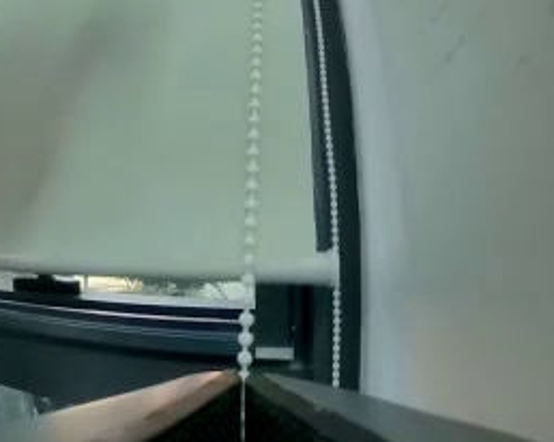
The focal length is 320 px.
Along the viewing direction, how far away is the point at (35,168)? roughly 22.1 cm
Along the viewing direction, how far away is the point at (346,151)? roughly 25.1 cm
Along the viewing direction, how far away is the point at (95,189)? roughly 22.0 cm
Along the viewing direction, how far away is the point at (359,344)? roughly 23.4 cm
Along the viewing direction, how far away is the point at (278,140)? roughly 22.7 cm
Along the viewing direction, how far away is the point at (192,406)? roughly 8.0 cm
Any idea how far the point at (192,406) is from the point at (346,151)? roughly 21.6 cm
